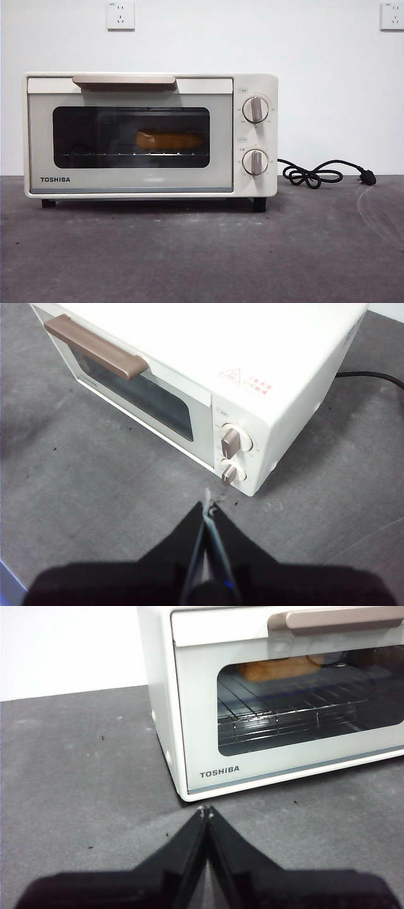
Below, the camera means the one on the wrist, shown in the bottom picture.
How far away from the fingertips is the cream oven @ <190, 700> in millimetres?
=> roughly 139 mm
